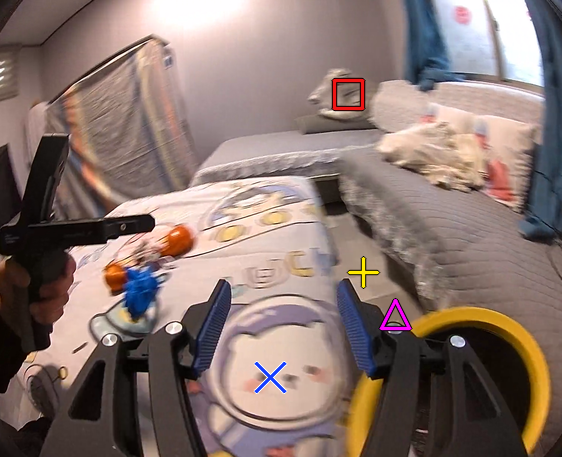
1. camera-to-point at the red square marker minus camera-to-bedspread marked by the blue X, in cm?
Roughly 159.4 cm.
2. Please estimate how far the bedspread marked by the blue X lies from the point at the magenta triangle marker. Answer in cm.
Close to 78.0 cm.
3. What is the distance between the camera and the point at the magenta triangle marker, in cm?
It's about 78.1 cm away.
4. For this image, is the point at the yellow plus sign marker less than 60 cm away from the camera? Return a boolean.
False
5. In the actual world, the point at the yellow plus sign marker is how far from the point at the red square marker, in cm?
Roughly 163.9 cm in a straight line.
